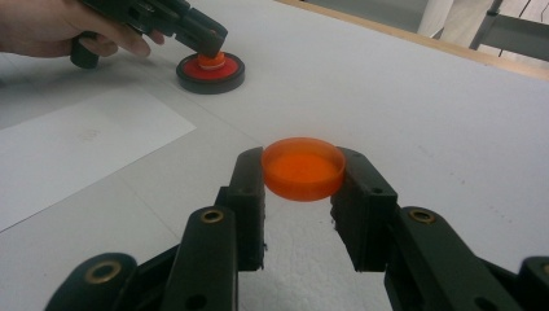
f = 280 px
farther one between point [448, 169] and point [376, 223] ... point [448, 169]
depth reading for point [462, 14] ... 2250 millimeters
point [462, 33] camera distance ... 2061 millimeters
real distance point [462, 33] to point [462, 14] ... 323 millimeters
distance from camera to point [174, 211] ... 173 millimeters
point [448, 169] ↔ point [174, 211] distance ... 196 millimeters
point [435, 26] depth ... 1697 millimeters
